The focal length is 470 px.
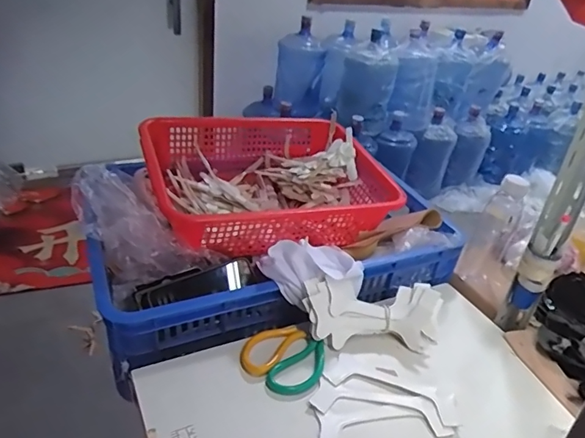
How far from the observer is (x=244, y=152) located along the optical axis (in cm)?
95.8

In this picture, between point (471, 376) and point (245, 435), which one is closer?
point (245, 435)

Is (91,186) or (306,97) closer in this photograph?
(91,186)

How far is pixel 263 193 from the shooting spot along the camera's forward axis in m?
0.896

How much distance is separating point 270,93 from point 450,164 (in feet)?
3.347

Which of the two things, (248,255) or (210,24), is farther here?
(210,24)

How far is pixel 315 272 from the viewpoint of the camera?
663 mm

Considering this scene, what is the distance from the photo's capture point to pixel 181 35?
2.275m

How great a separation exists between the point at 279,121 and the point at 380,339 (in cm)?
49.2

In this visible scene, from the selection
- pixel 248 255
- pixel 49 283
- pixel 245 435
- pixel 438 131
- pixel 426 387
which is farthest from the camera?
pixel 438 131

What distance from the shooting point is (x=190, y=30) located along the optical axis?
89.76 inches

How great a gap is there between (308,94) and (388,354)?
1.733 meters

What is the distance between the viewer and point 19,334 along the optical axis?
57.90 inches

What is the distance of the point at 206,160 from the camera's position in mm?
893

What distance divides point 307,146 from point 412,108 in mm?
1487

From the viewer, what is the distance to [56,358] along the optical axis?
4.795ft

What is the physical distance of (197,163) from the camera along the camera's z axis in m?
0.886

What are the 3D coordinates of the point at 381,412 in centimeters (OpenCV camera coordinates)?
(10.8, 23.6, 57.0)

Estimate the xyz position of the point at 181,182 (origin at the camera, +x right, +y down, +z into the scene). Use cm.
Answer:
(-19.5, -6.5, 82.0)

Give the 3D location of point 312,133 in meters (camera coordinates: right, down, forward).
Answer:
(0.042, -0.180, 0.982)

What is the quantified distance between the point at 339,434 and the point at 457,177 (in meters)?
2.250

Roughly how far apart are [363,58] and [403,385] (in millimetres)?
1729

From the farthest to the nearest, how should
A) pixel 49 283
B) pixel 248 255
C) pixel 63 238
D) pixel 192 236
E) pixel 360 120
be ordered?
pixel 360 120, pixel 63 238, pixel 49 283, pixel 248 255, pixel 192 236
